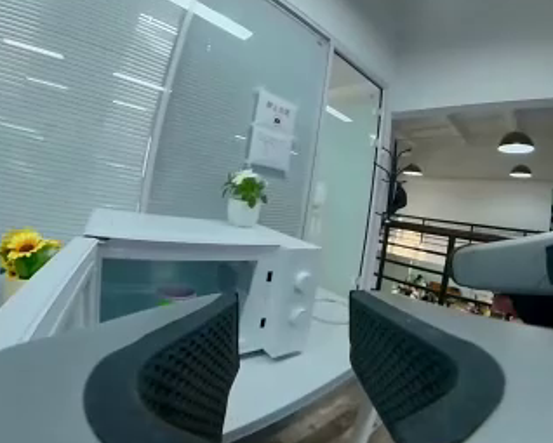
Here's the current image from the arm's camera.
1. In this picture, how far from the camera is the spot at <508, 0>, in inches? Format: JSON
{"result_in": 53.2}
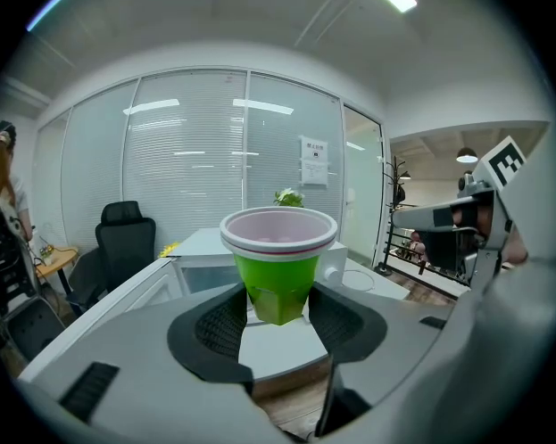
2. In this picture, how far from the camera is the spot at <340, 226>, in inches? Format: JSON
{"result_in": 61.5}
